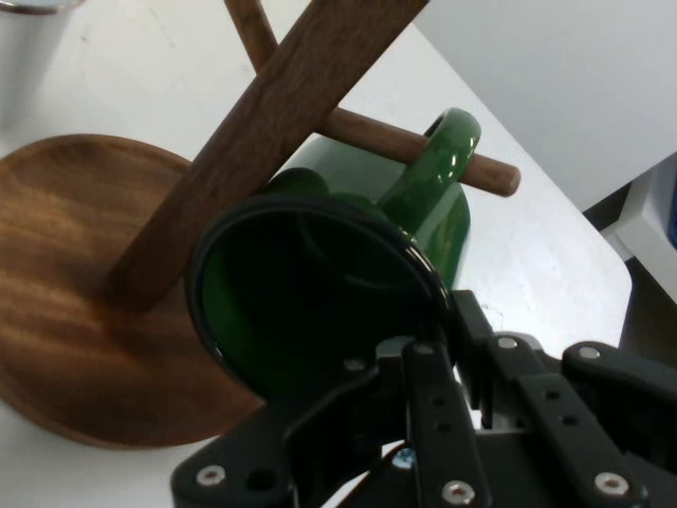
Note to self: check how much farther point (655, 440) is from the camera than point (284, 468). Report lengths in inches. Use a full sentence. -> Seen from the camera, point (655, 440) lies further off than point (284, 468) by about 1.1 inches.
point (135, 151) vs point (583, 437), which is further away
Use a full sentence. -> Between point (135, 151) and point (583, 437), the one lying at greater depth is point (135, 151).
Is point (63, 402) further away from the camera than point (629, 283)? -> no
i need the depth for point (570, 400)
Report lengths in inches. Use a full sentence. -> Point (570, 400) sits 4.6 inches from the camera.
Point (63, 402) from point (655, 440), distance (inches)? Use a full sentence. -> distance from point (63, 402) to point (655, 440) is roughly 8.0 inches
